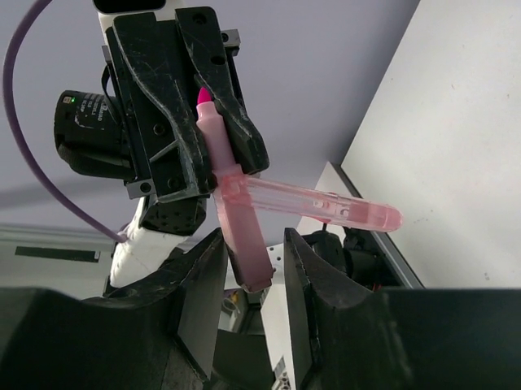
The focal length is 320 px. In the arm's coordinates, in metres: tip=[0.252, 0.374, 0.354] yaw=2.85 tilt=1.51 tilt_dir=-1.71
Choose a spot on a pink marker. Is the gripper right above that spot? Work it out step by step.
Pink marker: at (238, 218)
Going straight down, the gripper lands: right of the picture
Gap right in the picture ≈ 0.031 m, after correcting for the viewing angle (in raw pixels, the point is left of the landing spot)
Gap up in the picture ≈ -0.009 m
Picture right, in the arm's axes = (cos(yaw), sin(yaw)) = (cos(2.85), sin(2.85)) = (-0.958, 0.287)
Picture up, in the arm's axes = (-sin(yaw), cos(yaw)) = (-0.287, -0.958)
Move = gap right · picture right + gap up · picture up = 0.031 · (-0.958, 0.287) + (-0.009) · (-0.287, -0.958) = (-0.027, 0.018) m
Target = tip + move = (0.252, 0.374) + (-0.027, 0.018) = (0.225, 0.392) m
Distance to move = √((-0.027)² + 0.018²) = 0.032 m
Lined up (within 0.02 m)? 0.032 ≥ 0.02, so no
